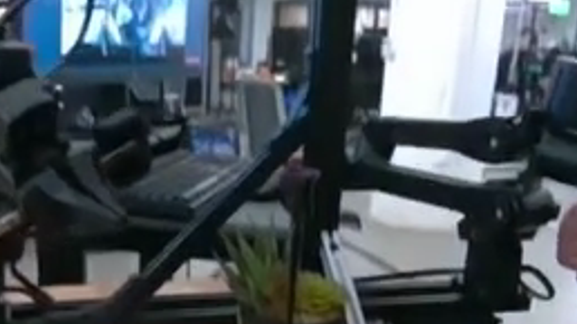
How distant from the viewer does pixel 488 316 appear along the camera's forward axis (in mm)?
931

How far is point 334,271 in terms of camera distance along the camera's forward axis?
848 mm

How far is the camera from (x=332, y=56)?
828 mm

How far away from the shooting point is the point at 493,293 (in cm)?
91.0
